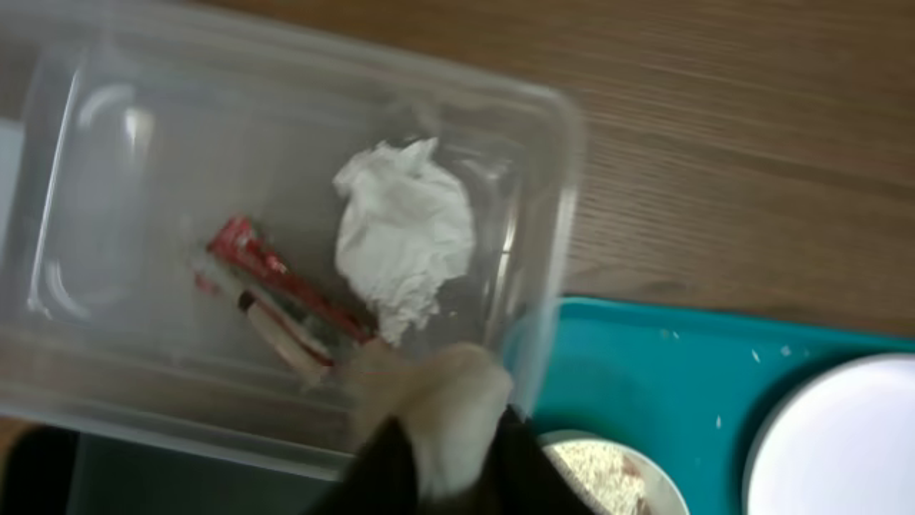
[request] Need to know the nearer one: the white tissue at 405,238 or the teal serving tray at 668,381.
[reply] white tissue
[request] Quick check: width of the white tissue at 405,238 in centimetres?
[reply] 8.8
